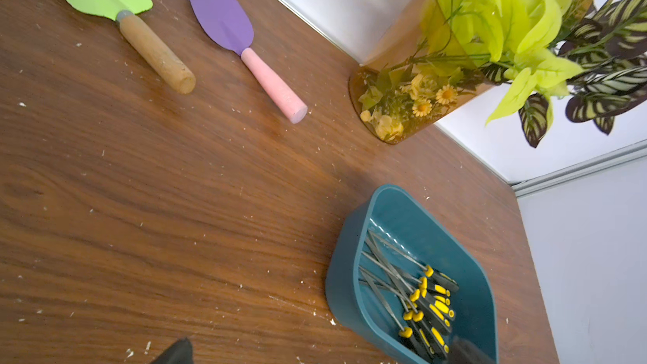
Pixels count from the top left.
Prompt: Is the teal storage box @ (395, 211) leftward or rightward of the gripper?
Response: right

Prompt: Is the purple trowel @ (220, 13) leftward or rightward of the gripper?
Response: left

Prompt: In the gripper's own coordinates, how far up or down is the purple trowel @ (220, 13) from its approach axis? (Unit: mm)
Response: up: 132 mm

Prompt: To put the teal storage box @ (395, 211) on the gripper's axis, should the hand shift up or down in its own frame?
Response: down

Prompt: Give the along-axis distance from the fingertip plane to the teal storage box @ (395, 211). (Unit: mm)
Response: 244 mm

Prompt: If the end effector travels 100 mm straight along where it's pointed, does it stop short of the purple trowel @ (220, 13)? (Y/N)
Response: Y

